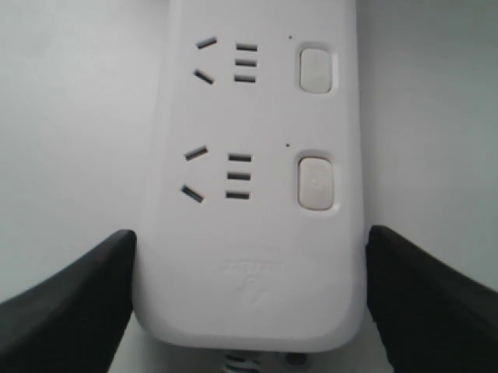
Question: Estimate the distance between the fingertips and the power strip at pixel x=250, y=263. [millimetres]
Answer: Approximately 10 mm.

